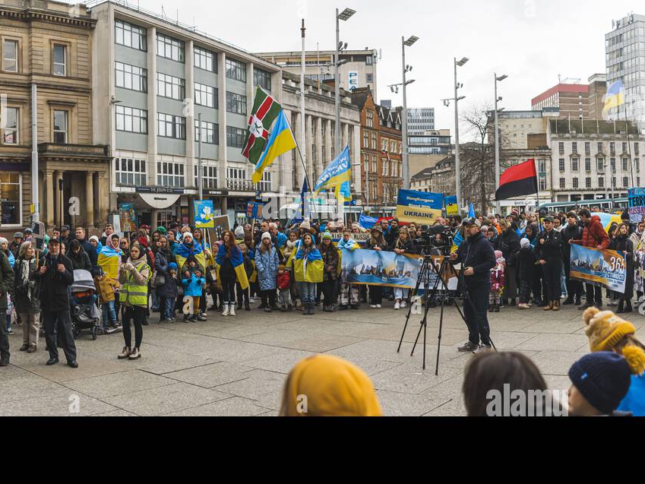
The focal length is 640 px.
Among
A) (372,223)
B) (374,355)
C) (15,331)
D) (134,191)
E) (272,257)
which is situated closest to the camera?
(374,355)

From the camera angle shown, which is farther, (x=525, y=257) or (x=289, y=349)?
(x=525, y=257)

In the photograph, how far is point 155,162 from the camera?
164 ft

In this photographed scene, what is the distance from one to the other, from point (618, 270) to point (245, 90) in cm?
5145

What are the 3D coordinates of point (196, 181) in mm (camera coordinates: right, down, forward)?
(-10691, -5078, 53791)

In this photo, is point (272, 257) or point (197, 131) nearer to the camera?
point (272, 257)

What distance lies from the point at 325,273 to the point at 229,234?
2.43 metres

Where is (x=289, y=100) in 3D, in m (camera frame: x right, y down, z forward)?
(-3.61, -15.16, 68.48)

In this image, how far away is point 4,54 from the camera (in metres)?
43.0

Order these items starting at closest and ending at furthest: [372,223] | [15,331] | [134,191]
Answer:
[15,331]
[372,223]
[134,191]

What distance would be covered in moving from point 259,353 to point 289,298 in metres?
5.90

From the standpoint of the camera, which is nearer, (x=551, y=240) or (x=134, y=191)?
(x=551, y=240)

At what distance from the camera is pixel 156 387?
7.83 m

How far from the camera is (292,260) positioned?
49.2 ft

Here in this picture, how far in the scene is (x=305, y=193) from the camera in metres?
20.9

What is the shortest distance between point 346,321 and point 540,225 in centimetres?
668

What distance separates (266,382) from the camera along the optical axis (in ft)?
26.3

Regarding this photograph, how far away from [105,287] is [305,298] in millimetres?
4426

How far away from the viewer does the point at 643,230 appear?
1388 centimetres

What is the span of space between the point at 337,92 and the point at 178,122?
1111 inches

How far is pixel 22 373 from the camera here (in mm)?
8782

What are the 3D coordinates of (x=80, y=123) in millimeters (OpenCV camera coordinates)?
(-17809, -8702, 46413)

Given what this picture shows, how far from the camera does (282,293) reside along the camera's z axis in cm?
1517
